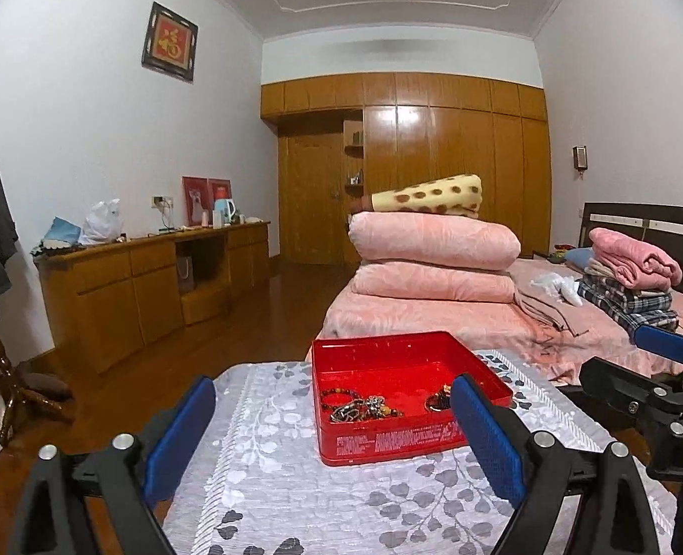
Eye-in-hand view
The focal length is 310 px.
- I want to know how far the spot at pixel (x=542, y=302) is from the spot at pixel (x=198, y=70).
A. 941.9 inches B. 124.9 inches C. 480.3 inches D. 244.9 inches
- B
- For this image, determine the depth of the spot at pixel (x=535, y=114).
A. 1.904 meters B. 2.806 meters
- B
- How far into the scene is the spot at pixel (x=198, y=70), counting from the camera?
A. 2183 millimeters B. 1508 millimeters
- A
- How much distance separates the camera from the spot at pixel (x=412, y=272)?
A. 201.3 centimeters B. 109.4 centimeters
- B
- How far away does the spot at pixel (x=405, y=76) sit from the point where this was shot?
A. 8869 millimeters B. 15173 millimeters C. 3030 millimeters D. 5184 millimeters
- C
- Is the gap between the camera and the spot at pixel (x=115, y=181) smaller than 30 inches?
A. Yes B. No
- B
